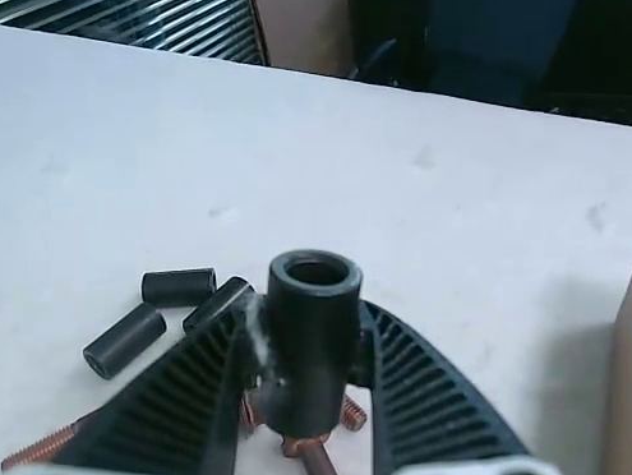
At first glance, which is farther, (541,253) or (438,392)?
(541,253)

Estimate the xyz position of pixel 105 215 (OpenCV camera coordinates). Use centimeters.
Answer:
(-12.7, -1.4, 35.1)

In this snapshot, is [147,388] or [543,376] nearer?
[147,388]

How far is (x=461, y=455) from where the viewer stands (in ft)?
0.285

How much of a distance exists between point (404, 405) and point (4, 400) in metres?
0.219

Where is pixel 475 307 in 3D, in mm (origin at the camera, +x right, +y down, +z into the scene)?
(78, 34, 281)

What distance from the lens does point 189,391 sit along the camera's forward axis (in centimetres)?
10.0

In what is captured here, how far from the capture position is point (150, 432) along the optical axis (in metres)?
0.091

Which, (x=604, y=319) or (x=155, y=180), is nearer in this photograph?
(x=604, y=319)

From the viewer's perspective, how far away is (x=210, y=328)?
11.8cm

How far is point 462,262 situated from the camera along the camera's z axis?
305 millimetres

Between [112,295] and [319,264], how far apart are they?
0.203 metres

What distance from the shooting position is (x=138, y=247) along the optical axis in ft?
1.078

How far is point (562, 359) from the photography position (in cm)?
25.6

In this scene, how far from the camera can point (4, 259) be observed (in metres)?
0.322

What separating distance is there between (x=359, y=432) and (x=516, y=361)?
0.077m

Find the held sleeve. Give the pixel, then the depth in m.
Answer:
(316, 298), 0.114 m

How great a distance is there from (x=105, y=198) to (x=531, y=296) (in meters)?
0.257
